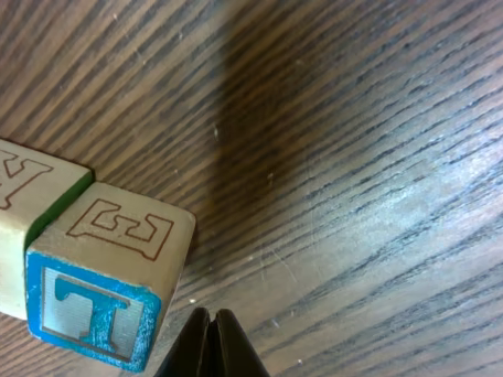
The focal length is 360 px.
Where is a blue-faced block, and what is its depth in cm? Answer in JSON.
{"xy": [105, 259], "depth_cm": 7.8}
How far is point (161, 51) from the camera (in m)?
0.08
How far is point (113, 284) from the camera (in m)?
0.07
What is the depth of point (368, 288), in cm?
9.8
